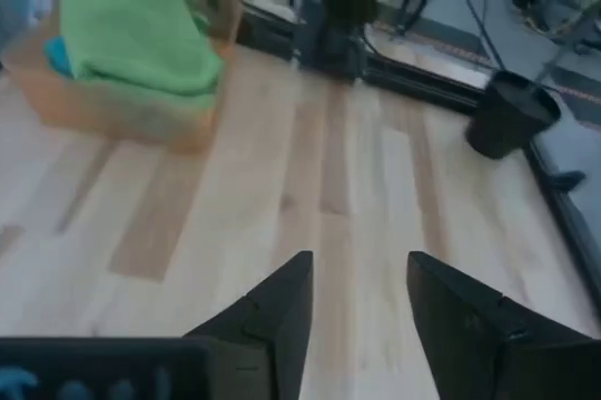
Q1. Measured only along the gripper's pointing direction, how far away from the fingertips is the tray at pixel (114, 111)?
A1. 10.5 in

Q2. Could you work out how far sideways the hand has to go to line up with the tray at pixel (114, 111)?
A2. 8.7 in left

